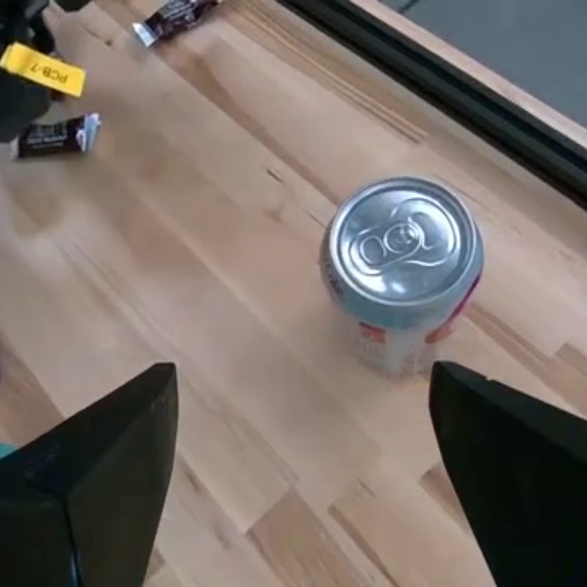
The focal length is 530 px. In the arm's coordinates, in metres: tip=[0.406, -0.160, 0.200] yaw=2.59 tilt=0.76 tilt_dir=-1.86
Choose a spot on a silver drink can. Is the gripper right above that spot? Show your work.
Silver drink can: pixel (401, 251)
Spot straight below the gripper: (368, 454)
Error right in the picture ≈ 0.023 m
Error up in the picture ≈ 0.065 m
Picture right, in the arm's axes = (cos(yaw), sin(yaw)) = (cos(2.59), sin(2.59)) = (-0.852, 0.524)
Picture up, in the arm's axes = (-sin(yaw), cos(yaw)) = (-0.524, -0.852)
Move = error right × picture right + error up × picture up = 0.023 × (-0.852, 0.524) + 0.065 × (-0.524, -0.852) = (-0.054, -0.043) m
Target = tip + move = (0.406, -0.160) + (-0.054, -0.043) = (0.352, -0.203) m
Distance to move = √((-0.054)² + (-0.043)²) = 0.069 m
Lined up (within 0.02 m)? 0.069 ≥ 0.02, so no
